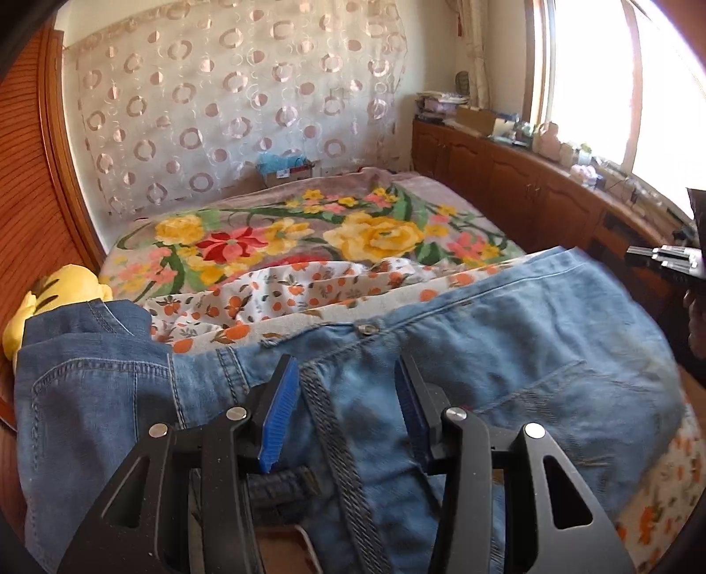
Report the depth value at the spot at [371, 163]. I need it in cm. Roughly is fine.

That's 167 centimetres.

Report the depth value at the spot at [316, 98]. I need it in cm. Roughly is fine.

That's 132 centimetres.

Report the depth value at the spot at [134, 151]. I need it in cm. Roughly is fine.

That's 106 centimetres.

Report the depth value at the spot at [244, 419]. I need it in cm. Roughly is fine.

That's 7 centimetres.

